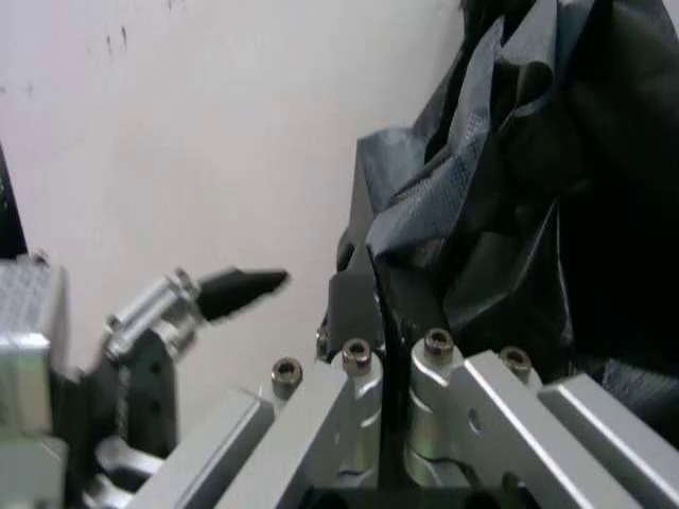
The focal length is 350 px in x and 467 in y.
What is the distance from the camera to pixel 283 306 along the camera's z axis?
0.400 metres

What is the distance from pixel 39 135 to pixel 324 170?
1.531ft

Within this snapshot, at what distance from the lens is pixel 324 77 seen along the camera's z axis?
338 mm

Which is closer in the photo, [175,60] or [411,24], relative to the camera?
[411,24]

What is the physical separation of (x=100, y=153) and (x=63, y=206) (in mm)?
111

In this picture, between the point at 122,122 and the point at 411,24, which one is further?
the point at 122,122

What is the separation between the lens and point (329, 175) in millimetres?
353

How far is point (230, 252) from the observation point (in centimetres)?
41.5

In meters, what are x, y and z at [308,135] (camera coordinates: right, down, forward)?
(-0.028, -0.092, 0.354)

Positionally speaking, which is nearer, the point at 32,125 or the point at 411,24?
the point at 411,24

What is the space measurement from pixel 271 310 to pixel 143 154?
8.89 inches

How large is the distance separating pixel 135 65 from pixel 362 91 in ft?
0.973

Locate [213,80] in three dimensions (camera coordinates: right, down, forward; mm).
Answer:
(-136, -147, 386)

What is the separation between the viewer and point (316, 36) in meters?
0.334

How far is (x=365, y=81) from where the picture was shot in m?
0.323

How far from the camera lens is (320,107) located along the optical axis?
1.128ft

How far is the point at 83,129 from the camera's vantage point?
477 millimetres

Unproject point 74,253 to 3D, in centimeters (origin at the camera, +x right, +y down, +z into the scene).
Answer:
(-39.4, -0.1, 51.9)

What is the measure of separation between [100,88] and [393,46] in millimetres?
391

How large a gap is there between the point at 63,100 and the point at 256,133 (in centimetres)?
32.3

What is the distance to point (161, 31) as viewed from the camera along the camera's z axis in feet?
1.320
